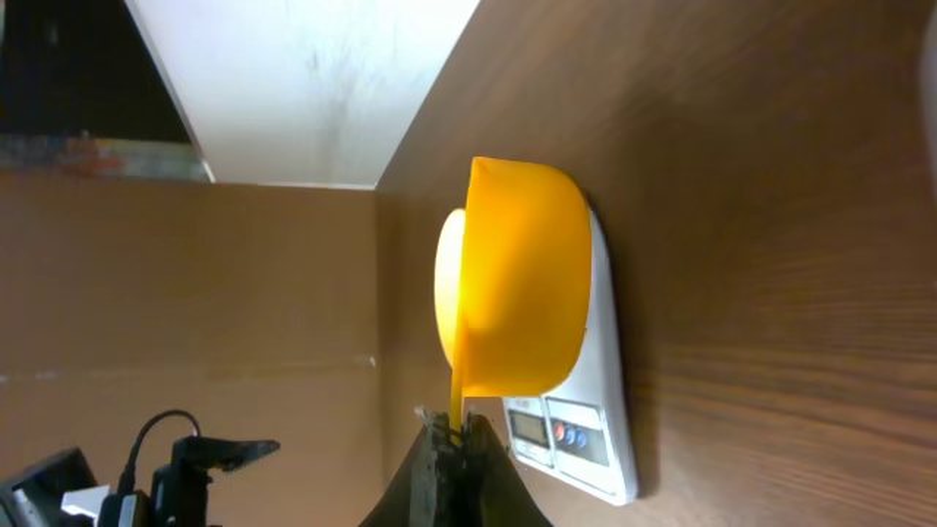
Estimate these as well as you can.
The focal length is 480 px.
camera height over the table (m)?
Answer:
0.203 metres.
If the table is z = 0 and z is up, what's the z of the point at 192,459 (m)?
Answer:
0.284 metres.
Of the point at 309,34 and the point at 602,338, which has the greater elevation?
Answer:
The point at 309,34.
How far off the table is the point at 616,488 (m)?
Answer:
0.016 metres.
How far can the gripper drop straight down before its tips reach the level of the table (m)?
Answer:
0.170 metres.
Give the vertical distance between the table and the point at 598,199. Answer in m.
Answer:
0.000 metres.
